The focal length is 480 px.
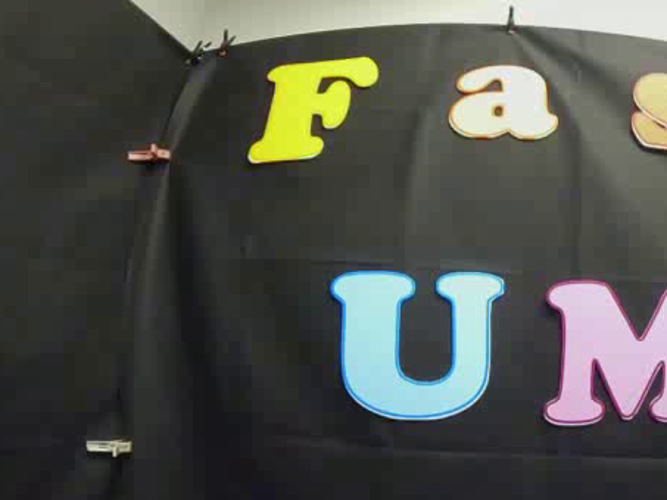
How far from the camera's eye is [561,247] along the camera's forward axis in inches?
34.70

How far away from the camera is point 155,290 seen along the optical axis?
1135 millimetres

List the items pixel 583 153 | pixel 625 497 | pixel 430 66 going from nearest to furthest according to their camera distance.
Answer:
pixel 625 497
pixel 583 153
pixel 430 66

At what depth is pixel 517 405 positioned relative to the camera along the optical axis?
81.9 cm

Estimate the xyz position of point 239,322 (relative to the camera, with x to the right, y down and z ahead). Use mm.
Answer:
(-215, 174, 1057)

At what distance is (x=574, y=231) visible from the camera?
883 mm

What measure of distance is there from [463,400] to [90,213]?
99.8 centimetres

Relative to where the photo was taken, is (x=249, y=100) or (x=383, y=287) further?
(x=249, y=100)

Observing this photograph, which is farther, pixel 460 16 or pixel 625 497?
pixel 460 16

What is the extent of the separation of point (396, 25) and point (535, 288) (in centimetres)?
90.3

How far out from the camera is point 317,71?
1.21 metres

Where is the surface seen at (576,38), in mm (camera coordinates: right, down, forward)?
(554, -658, 1028)

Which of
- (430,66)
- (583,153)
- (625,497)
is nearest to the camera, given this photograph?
(625,497)

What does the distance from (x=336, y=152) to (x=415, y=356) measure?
0.56 metres

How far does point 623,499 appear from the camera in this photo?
0.69m

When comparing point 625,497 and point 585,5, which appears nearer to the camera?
point 625,497

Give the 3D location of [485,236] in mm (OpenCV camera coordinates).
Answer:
(301, -36, 938)

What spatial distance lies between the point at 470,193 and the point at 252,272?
1.676 feet

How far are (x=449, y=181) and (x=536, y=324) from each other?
39.0 centimetres

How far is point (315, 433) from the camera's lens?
0.93m

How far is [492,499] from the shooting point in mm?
776

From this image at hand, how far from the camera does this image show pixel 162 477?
3.267 ft

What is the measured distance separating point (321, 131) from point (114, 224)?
58.1 cm
